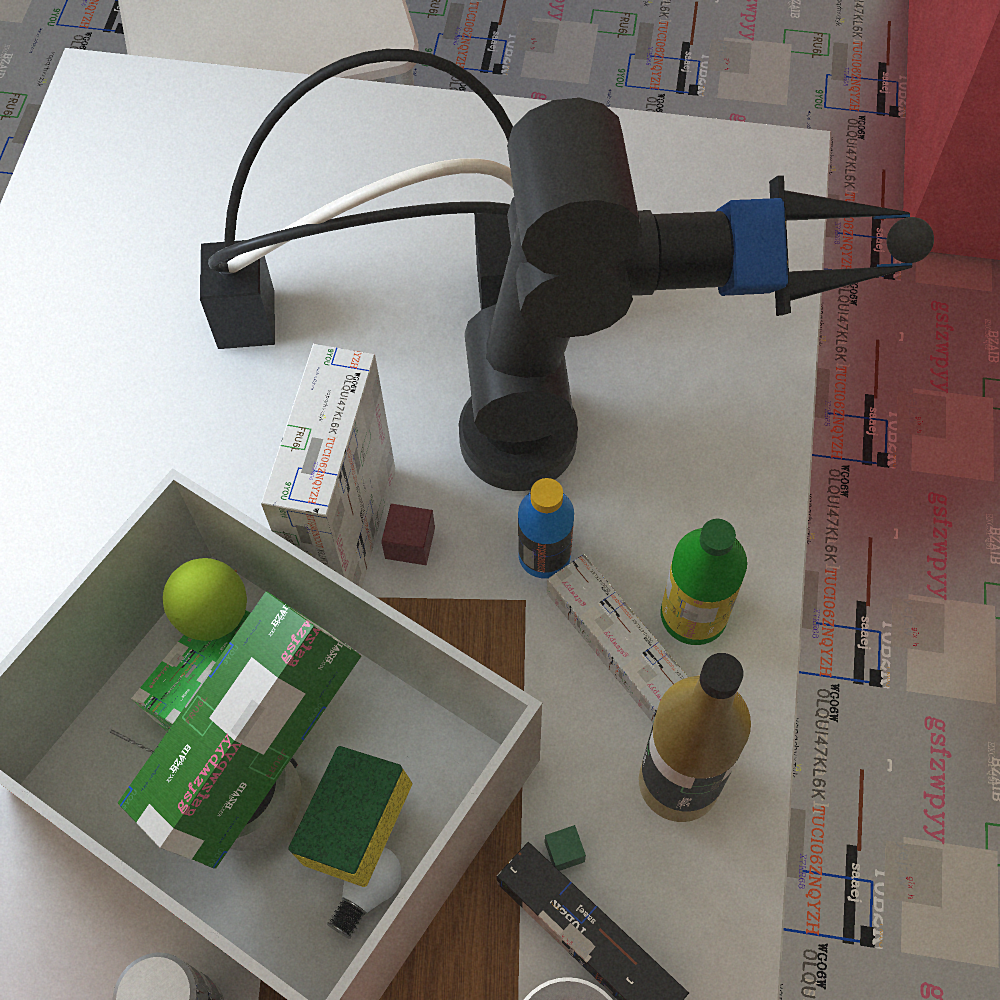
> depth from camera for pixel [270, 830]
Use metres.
1.15m
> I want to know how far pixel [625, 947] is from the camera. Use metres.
1.14m
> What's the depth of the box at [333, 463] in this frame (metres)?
1.15m
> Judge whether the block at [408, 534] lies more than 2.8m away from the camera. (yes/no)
no
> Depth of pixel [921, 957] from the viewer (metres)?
1.87m
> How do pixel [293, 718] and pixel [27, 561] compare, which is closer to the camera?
pixel [293, 718]
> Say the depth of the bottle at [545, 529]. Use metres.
1.24m
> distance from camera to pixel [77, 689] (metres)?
1.25m
